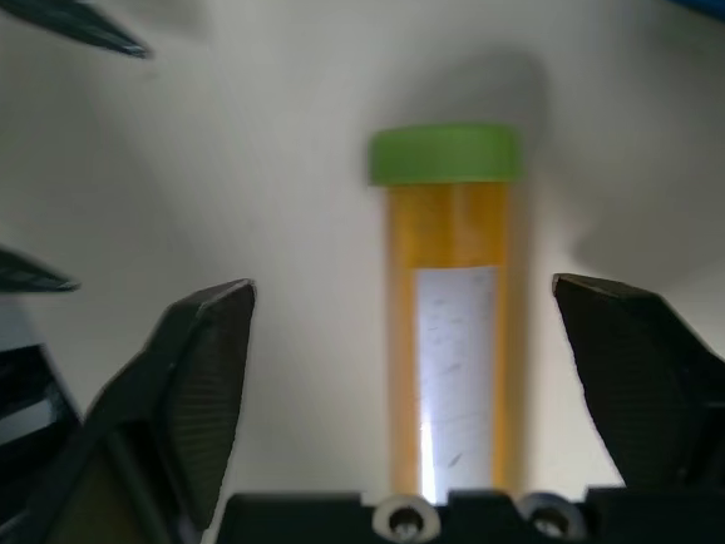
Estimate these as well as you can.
- measured depth of the spot at pixel (x=537, y=216): 11.6cm
- the yellow tube @ (x=449, y=311) observed depth: 10.9cm
- est. distance the yellow tube @ (x=449, y=311) to the spot at pixel (x=656, y=89): 6.5cm
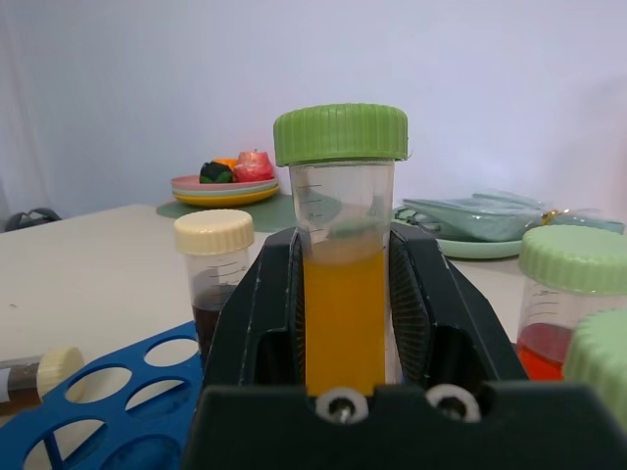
- measured depth of the spot at pixel (x=84, y=29): 93.3cm
- the cream-capped dark tube @ (x=214, y=269) observed depth: 15.1cm
- est. distance the spot at pixel (x=541, y=363) to the cream-capped dark tube @ (x=214, y=269): 12.7cm
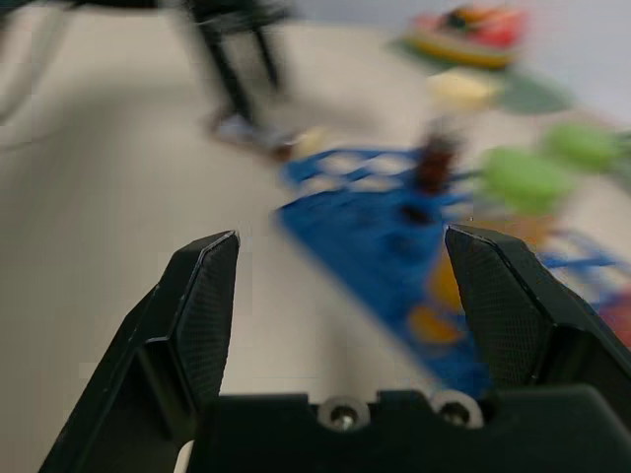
- measured depth of the rack @ (x=375, y=237): 23.9cm
- the spot at pixel (x=303, y=378) observed depth: 19.0cm
- est. distance the rack @ (x=375, y=237) to the spot at pixel (x=17, y=160): 26.8cm
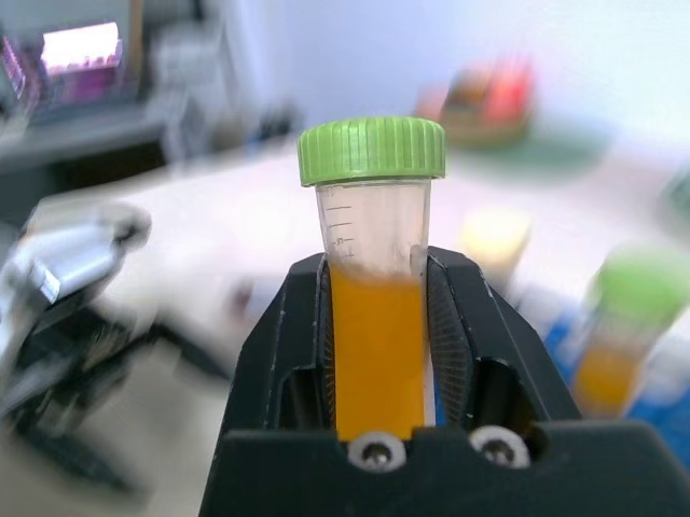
- measured depth of the orange tube @ (x=375, y=350): 9.4cm
- the spot at pixel (x=597, y=299) observed depth: 17.5cm
- est. distance the orange tube @ (x=375, y=350) to the spot at pixel (x=329, y=417): 2.8cm
